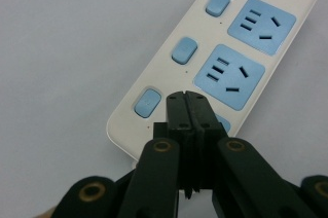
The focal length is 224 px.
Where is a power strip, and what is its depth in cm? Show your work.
Location: (216, 52)
Endpoints: (172, 33), (259, 95)
Size in pixels = √((259 − 172)² + (95 − 33)²) = 107 px
Physical size ≈ 6.9 cm
Depth = focal length × physical size / size in pixels = 224 × 6.9 / 107 = 14.4 cm
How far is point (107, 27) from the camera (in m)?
0.197
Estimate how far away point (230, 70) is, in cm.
14.0
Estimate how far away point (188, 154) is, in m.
0.080
